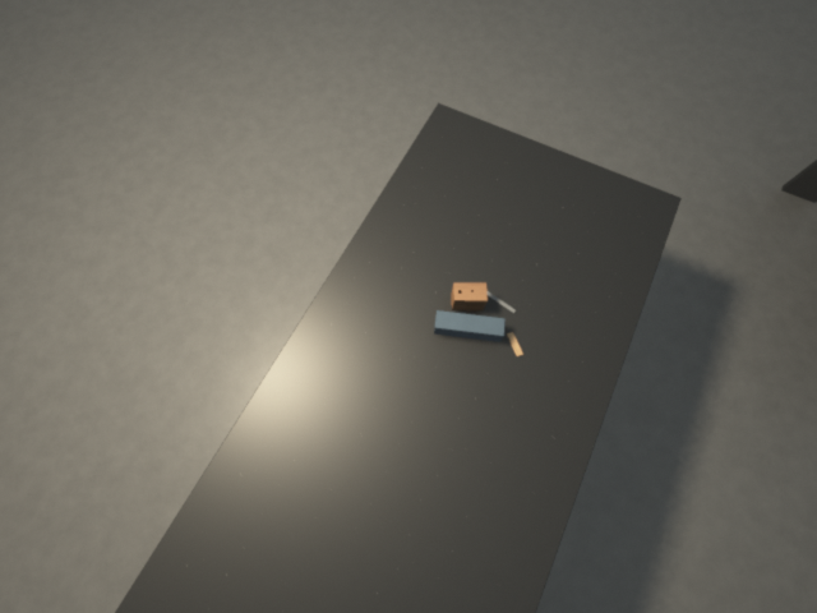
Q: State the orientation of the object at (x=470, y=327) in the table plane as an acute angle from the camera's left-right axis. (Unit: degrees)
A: about 7°
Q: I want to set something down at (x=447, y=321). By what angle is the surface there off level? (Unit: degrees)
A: about 1°
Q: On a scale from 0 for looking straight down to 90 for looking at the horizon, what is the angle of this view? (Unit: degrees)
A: about 21°
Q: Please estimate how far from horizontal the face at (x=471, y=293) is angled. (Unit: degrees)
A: about 1°
